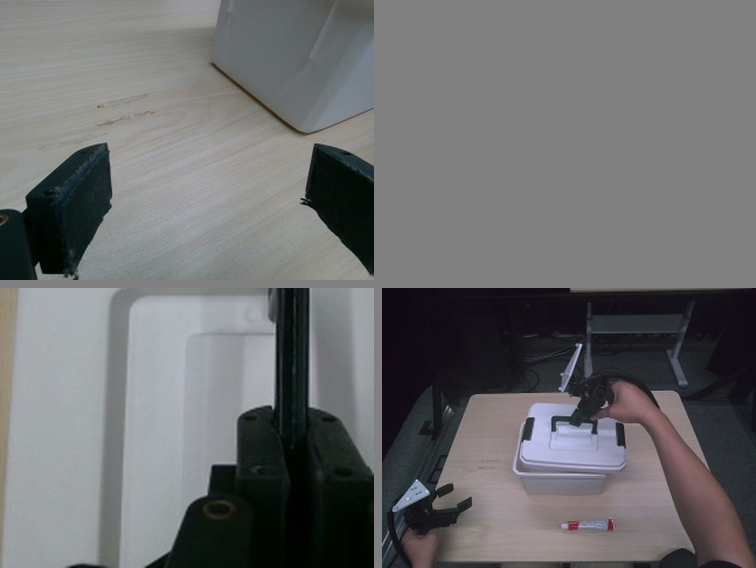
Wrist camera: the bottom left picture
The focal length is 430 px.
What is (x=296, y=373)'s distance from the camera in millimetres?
82

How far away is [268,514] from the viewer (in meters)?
0.072

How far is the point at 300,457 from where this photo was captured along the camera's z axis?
8.3 centimetres

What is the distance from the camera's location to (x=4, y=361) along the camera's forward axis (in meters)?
0.351

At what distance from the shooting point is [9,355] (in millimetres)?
351

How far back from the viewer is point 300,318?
8.2 cm

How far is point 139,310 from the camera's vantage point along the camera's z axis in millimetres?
139
